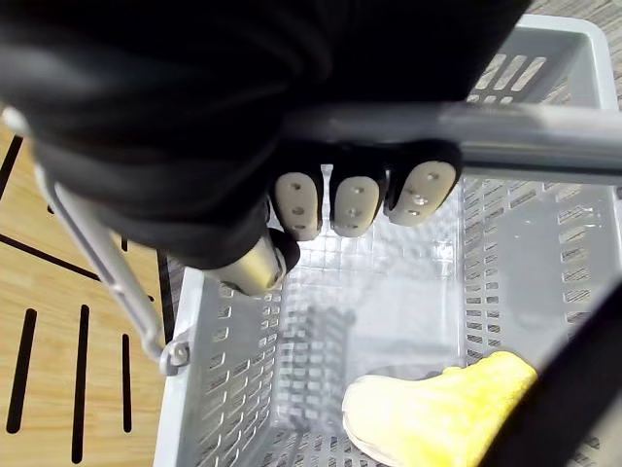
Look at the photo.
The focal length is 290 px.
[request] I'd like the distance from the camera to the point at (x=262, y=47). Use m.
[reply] It's roughly 0.046 meters from the lens.
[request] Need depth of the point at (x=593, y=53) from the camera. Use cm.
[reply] Somewhere near 18.0 centimeters.
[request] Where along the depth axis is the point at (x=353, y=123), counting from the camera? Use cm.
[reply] 7.4 centimeters, roughly.
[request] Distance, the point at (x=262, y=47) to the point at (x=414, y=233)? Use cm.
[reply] 34.2 centimeters
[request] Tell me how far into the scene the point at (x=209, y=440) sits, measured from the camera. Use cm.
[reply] Somewhere near 20.4 centimeters.
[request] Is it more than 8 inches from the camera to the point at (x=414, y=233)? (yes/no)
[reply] yes
